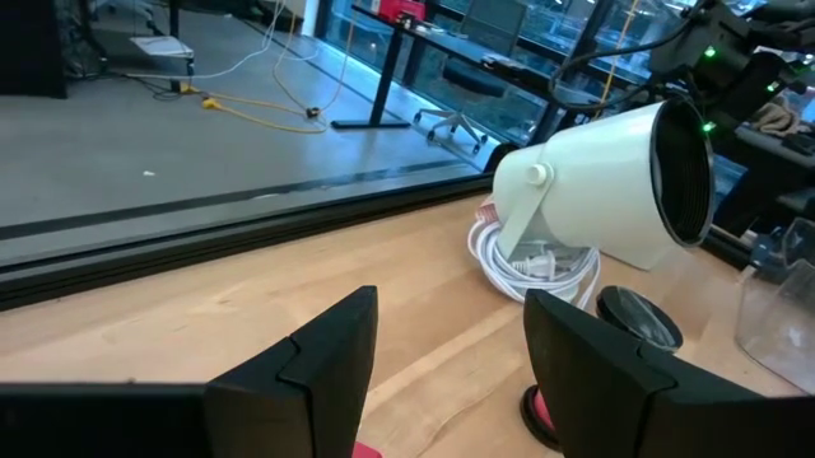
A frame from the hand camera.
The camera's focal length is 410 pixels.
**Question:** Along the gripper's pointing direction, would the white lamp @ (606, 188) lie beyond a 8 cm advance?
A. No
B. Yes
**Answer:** B

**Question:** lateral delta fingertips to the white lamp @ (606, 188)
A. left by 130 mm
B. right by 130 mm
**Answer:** B

